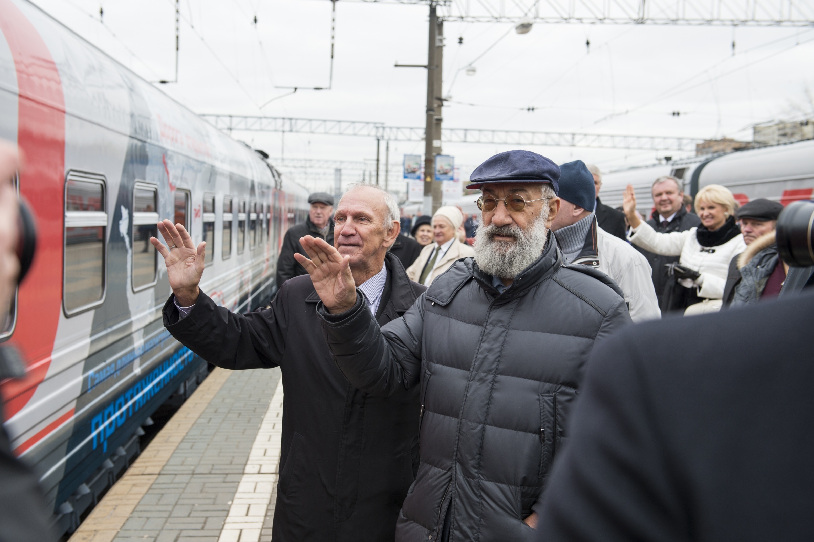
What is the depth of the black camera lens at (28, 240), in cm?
66.5
